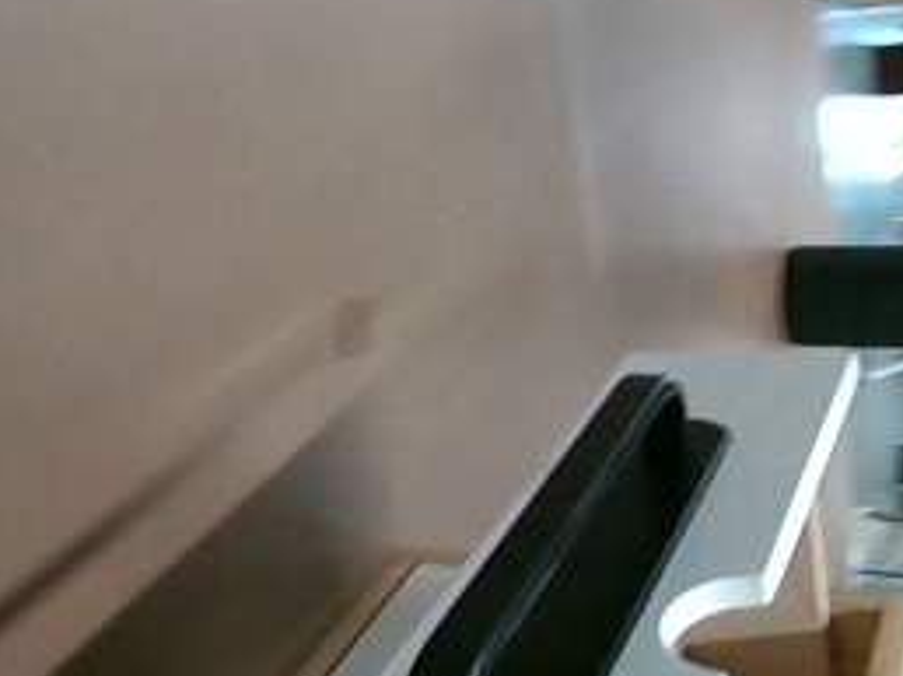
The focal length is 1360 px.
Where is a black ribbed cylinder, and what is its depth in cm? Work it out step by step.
Position in the image: (845, 295)
Endpoints: (896, 246), (896, 345)
Size in the image = 345 - 246 = 99 px
Real size ~ 8.5 cm
Distance from the camera = focal length * real size / size in the image = 1360 * 8.5 / 99 = 116.8 cm
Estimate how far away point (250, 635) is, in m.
0.47
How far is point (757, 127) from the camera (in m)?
1.19
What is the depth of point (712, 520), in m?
0.36
